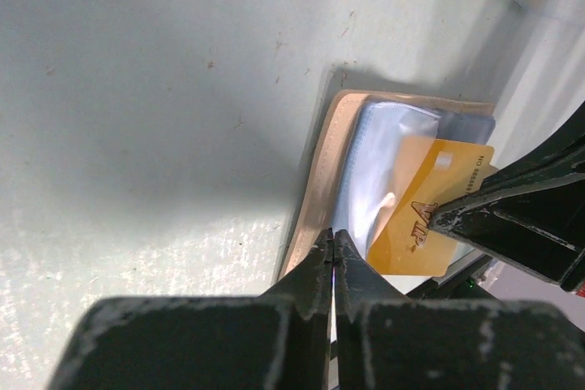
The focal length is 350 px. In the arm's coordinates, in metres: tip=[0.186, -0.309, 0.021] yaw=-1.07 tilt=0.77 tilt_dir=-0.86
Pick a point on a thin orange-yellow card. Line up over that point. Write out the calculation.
Thin orange-yellow card: pixel (410, 251)
Going straight down, the gripper lands at: (315, 225)
Offset right in the image ≈ 0.050 m
Offset up in the image ≈ -0.042 m
Image right, in the arm's axes = (cos(yaw), sin(yaw)) = (cos(-1.07), sin(-1.07)) = (0.480, -0.877)
Image up, in the arm's axes = (-sin(yaw), cos(yaw)) = (0.877, 0.480)
Move = offset right × image right + offset up × image up = 0.050 × (0.480, -0.877) + (-0.042) × (0.877, 0.480) = (-0.013, -0.064) m
New position = tip + move = (0.186, -0.309) + (-0.013, -0.064) = (0.173, -0.373) m
Length of the move = √((-0.013)² + (-0.064)²) = 0.065 m
Lined up to begin with (within 0.02 m)? 0.065 ≥ 0.02, so no
